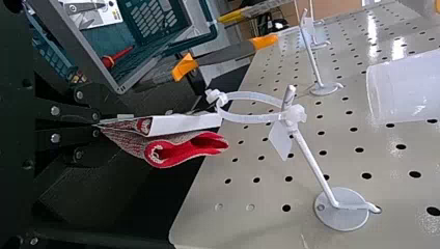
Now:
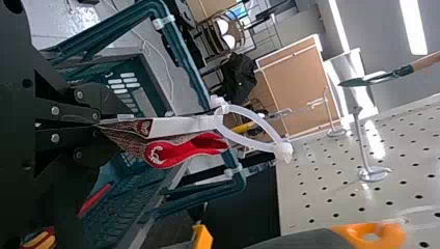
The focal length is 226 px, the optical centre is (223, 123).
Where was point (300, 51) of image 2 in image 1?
out of view
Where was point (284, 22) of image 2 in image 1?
out of view
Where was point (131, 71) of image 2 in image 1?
out of view
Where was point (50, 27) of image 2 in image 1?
out of view
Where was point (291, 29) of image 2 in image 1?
out of view
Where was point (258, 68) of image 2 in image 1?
out of view
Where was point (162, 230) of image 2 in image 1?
[171, 92]
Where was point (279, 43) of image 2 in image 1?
out of view
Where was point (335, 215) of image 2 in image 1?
[281, 67]
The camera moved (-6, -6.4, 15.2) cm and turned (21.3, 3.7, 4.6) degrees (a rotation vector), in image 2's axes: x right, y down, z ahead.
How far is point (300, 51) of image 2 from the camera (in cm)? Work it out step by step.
Match in image 1: out of view, so can't triangulate
Depth ~ 326.4 cm
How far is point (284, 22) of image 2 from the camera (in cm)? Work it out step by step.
Match in image 1: out of view, so can't triangulate
Depth ~ 388.3 cm
